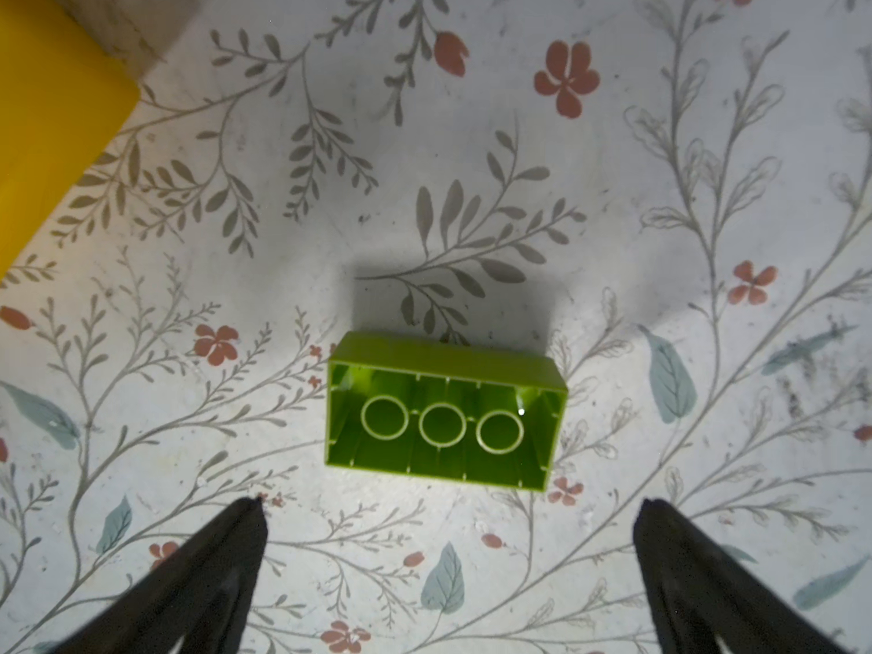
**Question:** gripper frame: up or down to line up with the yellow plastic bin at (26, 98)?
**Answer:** up

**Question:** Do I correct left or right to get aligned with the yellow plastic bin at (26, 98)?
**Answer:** left

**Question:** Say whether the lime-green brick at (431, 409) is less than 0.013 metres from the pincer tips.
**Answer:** no

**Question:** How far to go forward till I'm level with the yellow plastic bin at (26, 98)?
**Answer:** roughly 1.8 centimetres

